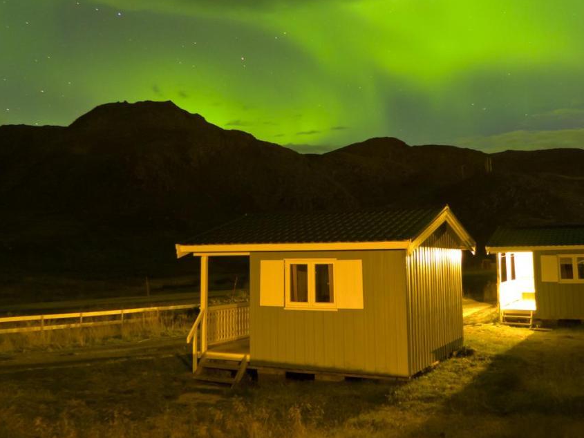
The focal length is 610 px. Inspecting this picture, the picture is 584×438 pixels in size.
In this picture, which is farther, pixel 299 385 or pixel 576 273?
pixel 576 273

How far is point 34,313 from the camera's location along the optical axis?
32.3 meters

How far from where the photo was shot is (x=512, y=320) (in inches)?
1006

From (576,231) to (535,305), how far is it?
138 inches

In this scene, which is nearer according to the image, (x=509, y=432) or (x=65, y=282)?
(x=509, y=432)

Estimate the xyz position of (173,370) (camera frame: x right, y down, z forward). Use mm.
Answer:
(-3438, 4367, 17927)

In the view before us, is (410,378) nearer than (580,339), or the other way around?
(410,378)

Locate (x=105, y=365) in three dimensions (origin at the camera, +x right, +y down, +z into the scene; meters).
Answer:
(-5.60, 4.39, 18.60)

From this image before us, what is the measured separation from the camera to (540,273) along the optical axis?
992 inches

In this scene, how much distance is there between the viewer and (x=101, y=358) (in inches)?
779

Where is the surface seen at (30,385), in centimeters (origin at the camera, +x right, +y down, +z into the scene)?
(-672, 426, 1594)

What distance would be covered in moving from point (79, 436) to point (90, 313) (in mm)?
15379

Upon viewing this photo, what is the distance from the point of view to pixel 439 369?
16.1m

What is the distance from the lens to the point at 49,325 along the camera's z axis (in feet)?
86.9

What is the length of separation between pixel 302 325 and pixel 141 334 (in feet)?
36.1

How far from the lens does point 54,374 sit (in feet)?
57.2

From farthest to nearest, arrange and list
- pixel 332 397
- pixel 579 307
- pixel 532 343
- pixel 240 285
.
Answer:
1. pixel 240 285
2. pixel 579 307
3. pixel 532 343
4. pixel 332 397

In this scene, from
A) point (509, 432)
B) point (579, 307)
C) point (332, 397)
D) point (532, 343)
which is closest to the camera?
point (509, 432)

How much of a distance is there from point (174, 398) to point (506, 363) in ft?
29.3

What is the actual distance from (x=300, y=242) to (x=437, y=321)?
462 centimetres

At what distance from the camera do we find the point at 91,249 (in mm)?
75605

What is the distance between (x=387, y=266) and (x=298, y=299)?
8.55 feet

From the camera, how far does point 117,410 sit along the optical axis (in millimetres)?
13278
